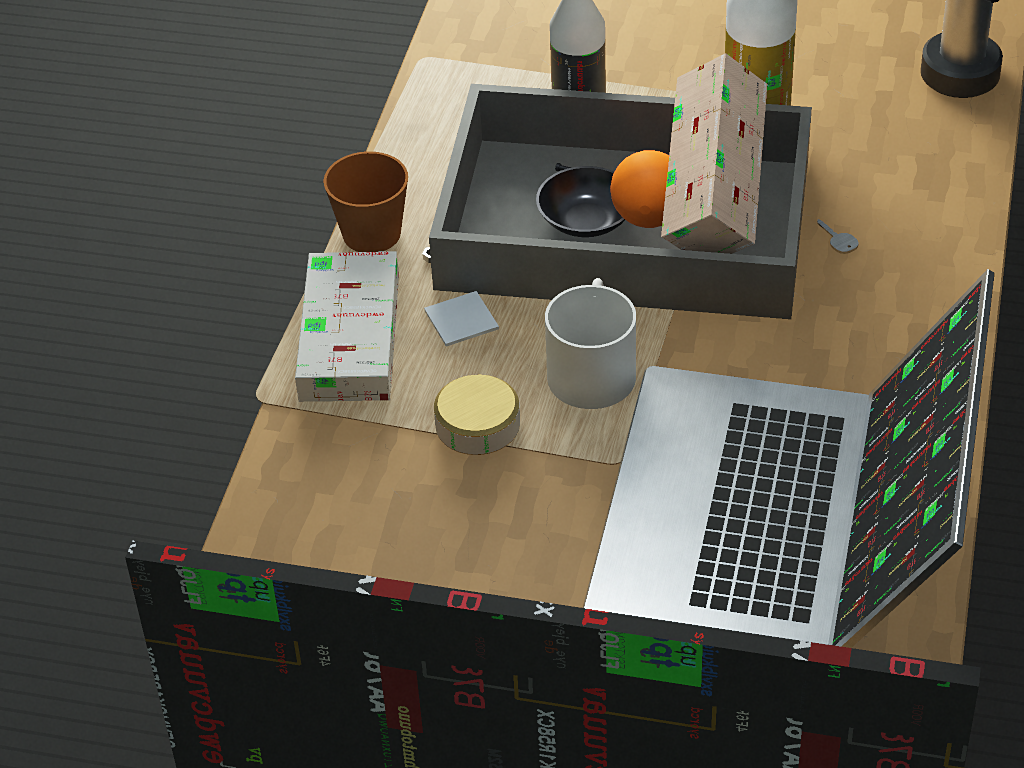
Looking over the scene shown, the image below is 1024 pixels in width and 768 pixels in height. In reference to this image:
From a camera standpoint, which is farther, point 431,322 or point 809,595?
point 431,322

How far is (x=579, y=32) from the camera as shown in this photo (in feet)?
8.188

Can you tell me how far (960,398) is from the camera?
2.040 metres

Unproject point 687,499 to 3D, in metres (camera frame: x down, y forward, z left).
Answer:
(0.111, 2.191, -0.169)

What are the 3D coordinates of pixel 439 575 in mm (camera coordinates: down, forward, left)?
(181, 2154, 68)

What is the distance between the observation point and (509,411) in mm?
2250

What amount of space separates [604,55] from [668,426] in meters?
0.498

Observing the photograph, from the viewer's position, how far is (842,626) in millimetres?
2048

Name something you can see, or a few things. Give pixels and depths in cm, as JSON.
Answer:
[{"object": "laptop", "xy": [795, 492], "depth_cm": 219.1}]

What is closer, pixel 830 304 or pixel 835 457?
pixel 835 457

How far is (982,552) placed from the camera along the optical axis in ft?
9.597

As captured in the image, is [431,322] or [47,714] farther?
[47,714]

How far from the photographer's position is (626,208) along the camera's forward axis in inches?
94.61

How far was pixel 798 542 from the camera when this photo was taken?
214.8cm

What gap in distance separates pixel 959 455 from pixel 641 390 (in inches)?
16.24

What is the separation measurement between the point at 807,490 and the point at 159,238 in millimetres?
1499

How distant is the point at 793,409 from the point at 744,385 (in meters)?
0.058

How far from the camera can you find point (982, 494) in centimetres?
299.4
